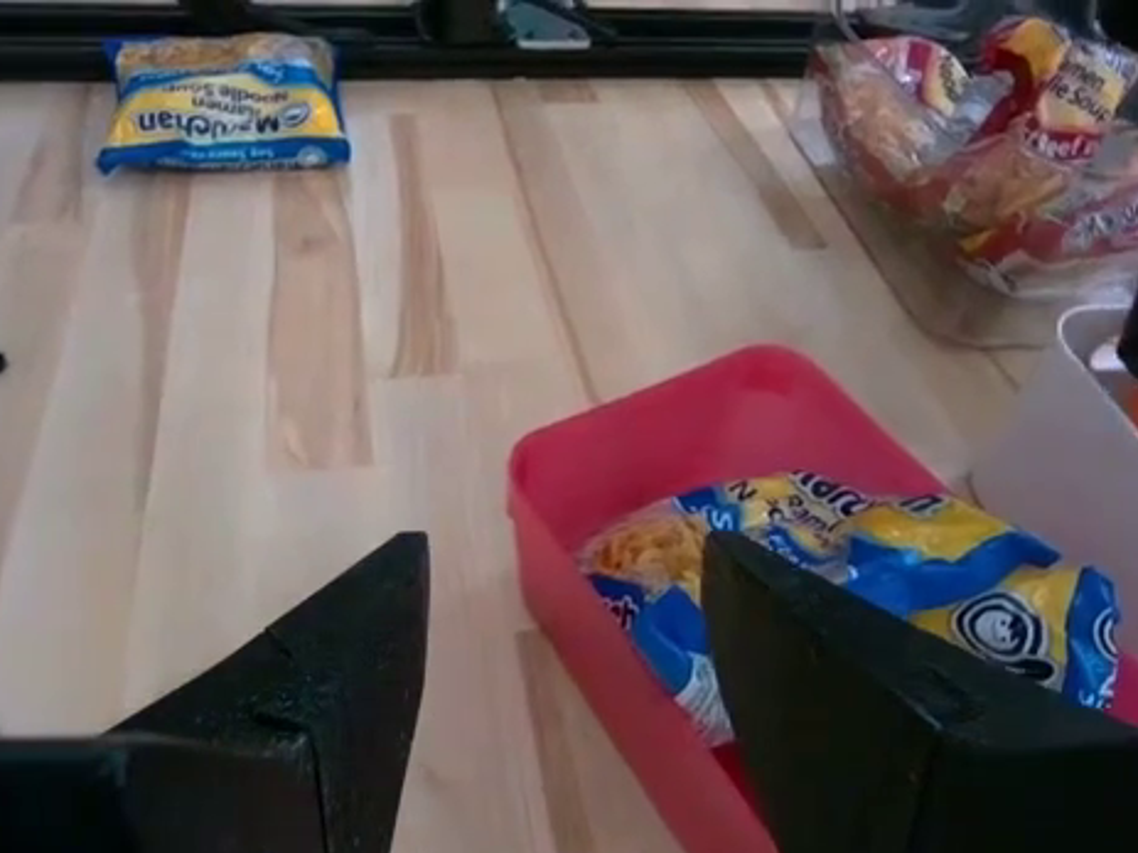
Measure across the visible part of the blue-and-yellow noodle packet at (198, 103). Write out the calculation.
Real size ≈ 12.2 cm
Edges: (117, 106), (338, 99)
Apparent size = √((338 − 117)² + (106 − 99)²) = 221 px
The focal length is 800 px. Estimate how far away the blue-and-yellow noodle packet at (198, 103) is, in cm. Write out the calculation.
Distance from the camera = focal length × real size ÷ apparent size = 800 × 12.2 ÷ 221 = 44.2 cm
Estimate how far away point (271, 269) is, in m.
0.400
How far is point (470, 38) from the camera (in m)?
0.543
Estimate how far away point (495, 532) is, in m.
0.309
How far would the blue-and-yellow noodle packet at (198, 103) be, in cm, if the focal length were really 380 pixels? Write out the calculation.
Distance from the camera = focal length × real size ÷ apparent size = 380 × 12.2 ÷ 221 = 21.0 cm
